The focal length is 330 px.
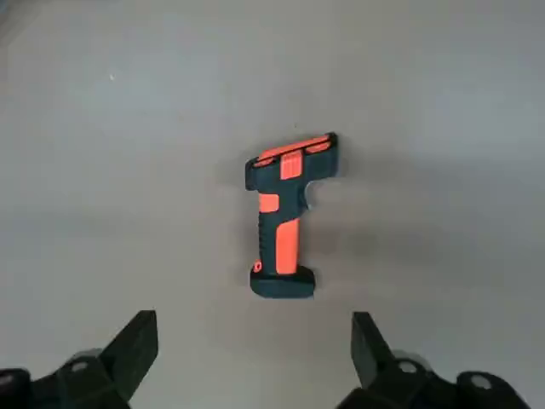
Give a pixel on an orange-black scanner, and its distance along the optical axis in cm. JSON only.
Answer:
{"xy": [285, 213], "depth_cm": 35.2}

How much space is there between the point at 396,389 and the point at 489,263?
15.61 inches

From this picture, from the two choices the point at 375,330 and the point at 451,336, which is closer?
the point at 375,330

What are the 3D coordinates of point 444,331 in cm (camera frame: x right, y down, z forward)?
(22.1, 15.9, 42.6)

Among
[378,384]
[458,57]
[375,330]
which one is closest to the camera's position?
[378,384]

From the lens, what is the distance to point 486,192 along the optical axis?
1.268ft

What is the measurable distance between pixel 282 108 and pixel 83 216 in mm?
275

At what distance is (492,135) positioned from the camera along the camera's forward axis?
0.372m

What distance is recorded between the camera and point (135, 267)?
1.367 ft

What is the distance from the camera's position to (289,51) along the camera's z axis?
1.176 ft

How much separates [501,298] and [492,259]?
5.5cm

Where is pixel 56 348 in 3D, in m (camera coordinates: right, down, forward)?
(-0.295, 0.188, 0.444)

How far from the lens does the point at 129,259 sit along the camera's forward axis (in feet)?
1.361

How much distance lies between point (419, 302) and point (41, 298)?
490 mm

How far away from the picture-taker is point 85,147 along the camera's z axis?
0.386m

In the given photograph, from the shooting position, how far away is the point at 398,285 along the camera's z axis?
41.4cm

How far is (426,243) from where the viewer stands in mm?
401

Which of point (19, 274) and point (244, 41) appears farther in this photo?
point (19, 274)
